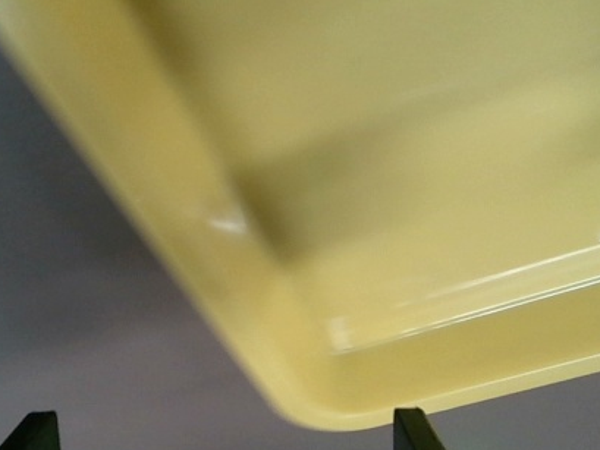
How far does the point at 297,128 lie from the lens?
0.196 m

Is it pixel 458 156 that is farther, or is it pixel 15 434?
pixel 458 156

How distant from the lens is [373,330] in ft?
0.900

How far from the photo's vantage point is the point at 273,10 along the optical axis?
0.168 metres

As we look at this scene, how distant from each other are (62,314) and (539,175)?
207mm

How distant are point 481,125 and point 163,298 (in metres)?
0.147

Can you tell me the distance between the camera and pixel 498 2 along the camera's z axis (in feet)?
0.570

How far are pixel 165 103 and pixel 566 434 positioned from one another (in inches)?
12.58

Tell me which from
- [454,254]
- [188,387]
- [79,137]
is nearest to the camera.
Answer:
[79,137]

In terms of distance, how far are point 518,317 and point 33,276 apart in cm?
21.5

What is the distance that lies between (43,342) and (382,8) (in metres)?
0.207

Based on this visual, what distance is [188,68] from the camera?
178 millimetres

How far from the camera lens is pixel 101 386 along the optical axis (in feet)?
0.935

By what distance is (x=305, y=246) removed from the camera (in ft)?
0.767

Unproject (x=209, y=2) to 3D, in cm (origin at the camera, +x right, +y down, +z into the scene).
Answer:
(-2.7, -6.6, 16.5)

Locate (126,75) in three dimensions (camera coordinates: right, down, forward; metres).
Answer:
(-0.052, -0.045, 0.165)

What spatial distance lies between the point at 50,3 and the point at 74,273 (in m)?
0.124

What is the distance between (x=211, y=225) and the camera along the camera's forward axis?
0.202 meters

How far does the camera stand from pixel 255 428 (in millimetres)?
323

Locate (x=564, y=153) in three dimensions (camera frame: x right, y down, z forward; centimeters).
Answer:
(9.7, -2.7, 21.4)

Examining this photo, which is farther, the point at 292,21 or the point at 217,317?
the point at 217,317

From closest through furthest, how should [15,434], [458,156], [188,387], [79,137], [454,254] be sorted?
[15,434]
[79,137]
[458,156]
[454,254]
[188,387]

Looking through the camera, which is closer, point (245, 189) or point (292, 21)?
point (292, 21)
